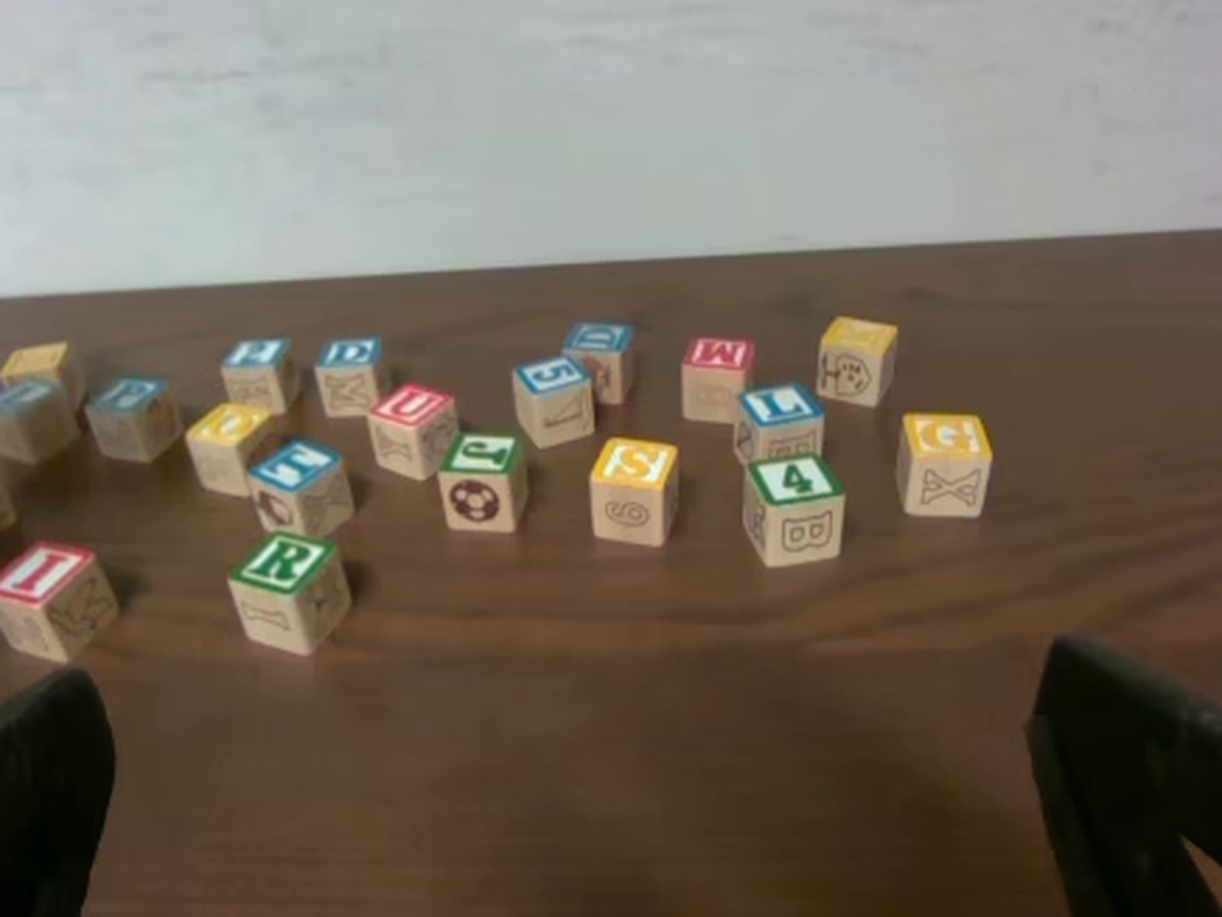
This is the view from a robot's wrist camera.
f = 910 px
Edge to edge, how wide is the block at pixel (x=51, y=604)? Use cm. -> 4.4
Edge to edge, how wide is the cube at pixel (x=637, y=464)? Use cm. -> 3.4
